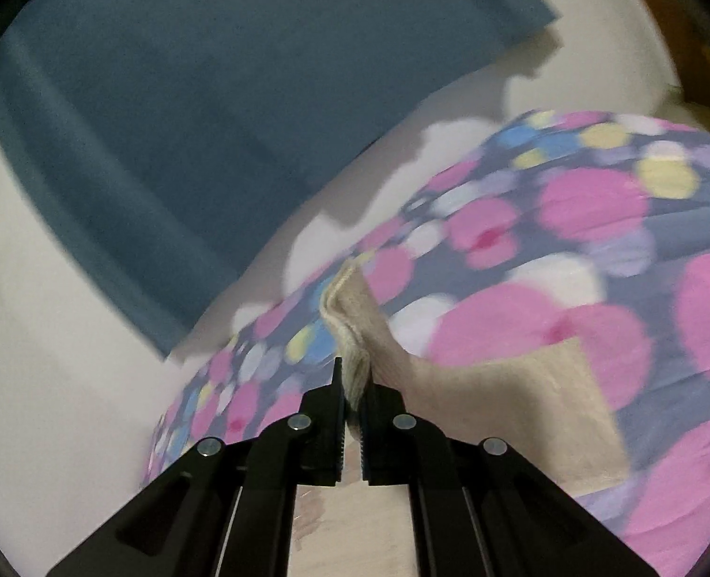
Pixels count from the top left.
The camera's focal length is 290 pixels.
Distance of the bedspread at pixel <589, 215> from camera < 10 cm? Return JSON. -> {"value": false}
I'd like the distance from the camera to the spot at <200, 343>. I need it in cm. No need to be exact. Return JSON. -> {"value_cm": 82}
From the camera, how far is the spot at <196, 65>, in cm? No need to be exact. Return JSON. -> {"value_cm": 38}
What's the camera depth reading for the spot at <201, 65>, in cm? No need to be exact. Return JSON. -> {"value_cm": 39}
